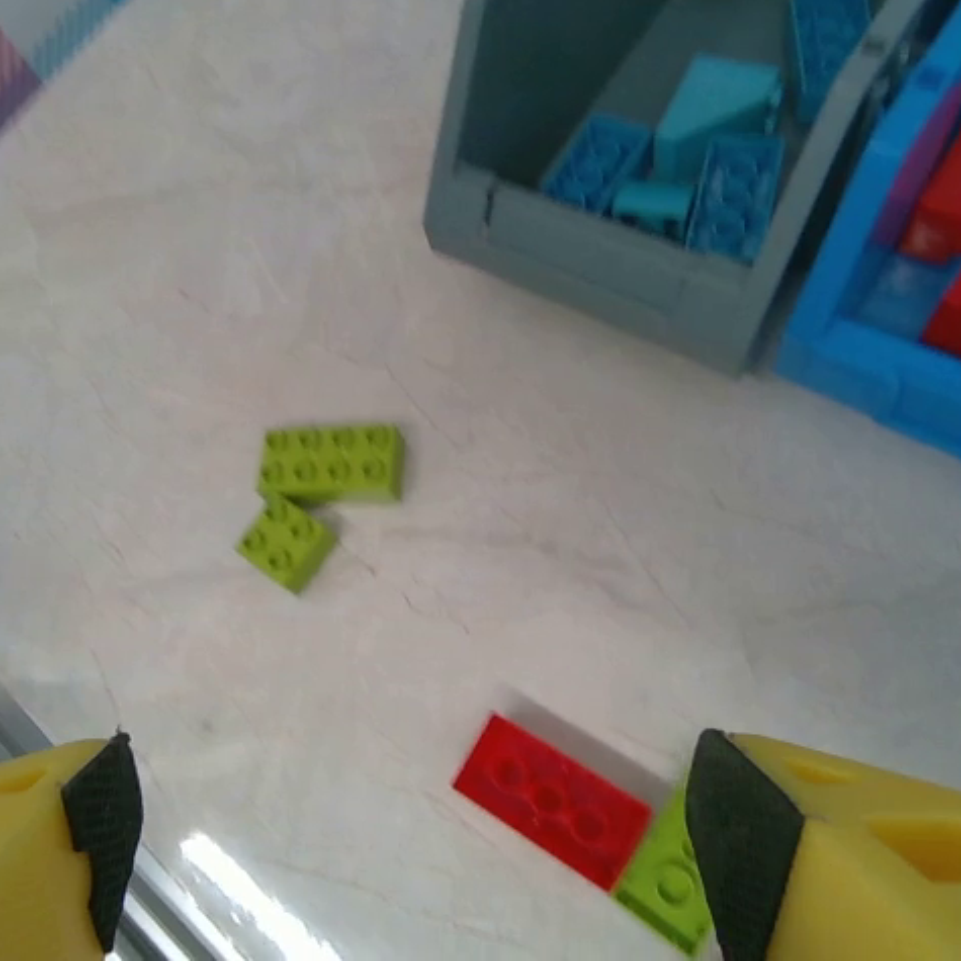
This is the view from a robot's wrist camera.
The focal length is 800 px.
Viewing this image upside down (turned, not mirrored), which side of the red plastic brick at (x=559, y=804) is the lime green lego at (x=284, y=545) on, right or left?
=> Right.
From the camera's view, does the lime green lego at (x=284, y=545) add to the count of things on the gripper's right side?
=> No.
Suppose the gripper grabbed at its current spot and missed the red plastic brick at (x=559, y=804); from the camera's view, was the red plastic brick at (x=559, y=804) to the right or left of the miss?
=> Right.
